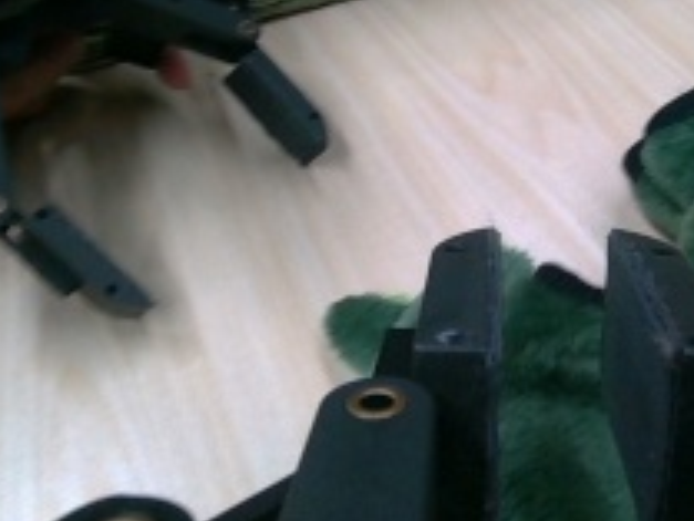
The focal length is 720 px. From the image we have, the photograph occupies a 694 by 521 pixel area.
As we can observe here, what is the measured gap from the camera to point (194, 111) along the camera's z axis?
30.1 centimetres

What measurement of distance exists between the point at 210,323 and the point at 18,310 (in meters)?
0.063

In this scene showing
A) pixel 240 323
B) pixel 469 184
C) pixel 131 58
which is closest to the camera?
pixel 240 323

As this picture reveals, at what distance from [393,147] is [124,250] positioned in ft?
0.325

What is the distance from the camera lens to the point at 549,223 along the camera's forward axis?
23.6 centimetres

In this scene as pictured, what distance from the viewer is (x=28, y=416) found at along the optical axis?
0.222 meters

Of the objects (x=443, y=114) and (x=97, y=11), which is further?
(x=443, y=114)

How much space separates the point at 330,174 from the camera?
26.7 centimetres

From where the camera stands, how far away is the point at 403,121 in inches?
11.02

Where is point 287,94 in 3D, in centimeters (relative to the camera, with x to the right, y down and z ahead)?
(-1.9, -5.7, 25.2)

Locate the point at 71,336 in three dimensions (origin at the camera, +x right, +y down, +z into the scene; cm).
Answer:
(-8.2, 2.3, 23.8)

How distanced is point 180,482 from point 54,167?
14.4cm

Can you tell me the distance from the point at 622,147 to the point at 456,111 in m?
0.066

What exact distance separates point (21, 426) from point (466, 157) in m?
0.162

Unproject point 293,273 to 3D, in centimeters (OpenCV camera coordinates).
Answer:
(-1.6, 0.4, 24.0)

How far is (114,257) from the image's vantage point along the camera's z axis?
0.257 meters

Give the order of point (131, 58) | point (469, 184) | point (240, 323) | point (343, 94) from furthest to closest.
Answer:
point (343, 94) > point (131, 58) > point (469, 184) > point (240, 323)

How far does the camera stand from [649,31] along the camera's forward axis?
0.295m

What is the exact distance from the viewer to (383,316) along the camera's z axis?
8.37 inches

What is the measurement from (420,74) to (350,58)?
0.108 feet

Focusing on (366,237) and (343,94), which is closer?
(366,237)

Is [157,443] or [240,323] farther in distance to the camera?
[240,323]

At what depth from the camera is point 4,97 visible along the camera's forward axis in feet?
0.894
